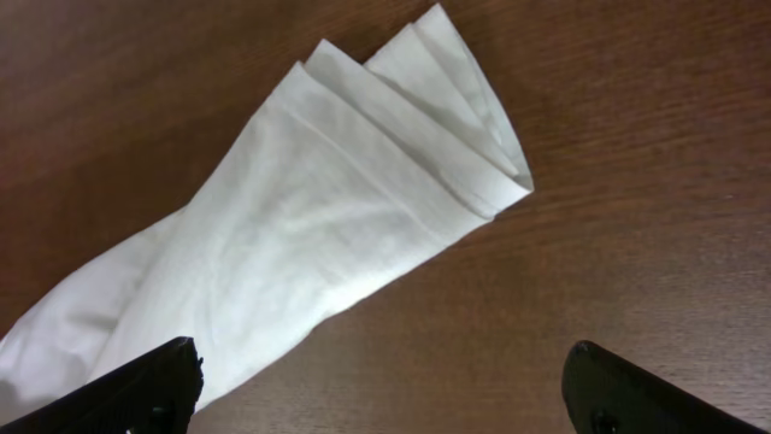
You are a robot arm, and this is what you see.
How far does the hand have to reach forward to get level with the white cloth seen at (374, 164)?
110 mm
how much up/down does the arm need to go, in the end effector's frame, to face the white cloth seen at (374, 164) straight on
up: 15 mm
Exercise: find the lateral displacement from the fingertips to the white cloth seen at (374, 164).
left: 4 mm
